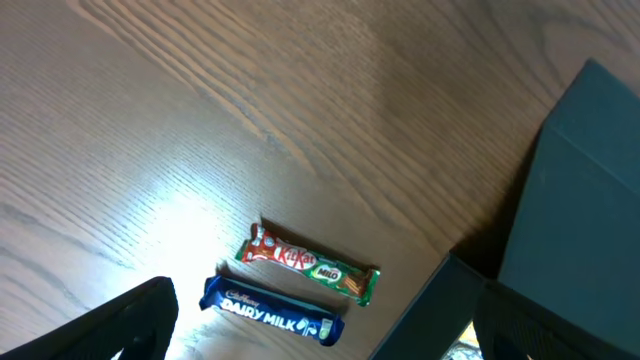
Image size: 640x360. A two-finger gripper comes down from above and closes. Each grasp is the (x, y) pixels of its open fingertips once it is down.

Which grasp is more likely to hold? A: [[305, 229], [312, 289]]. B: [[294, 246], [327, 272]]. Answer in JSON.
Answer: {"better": "A", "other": "too_narrow"}

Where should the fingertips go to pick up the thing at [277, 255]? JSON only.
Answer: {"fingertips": [[302, 278], [320, 240]]}

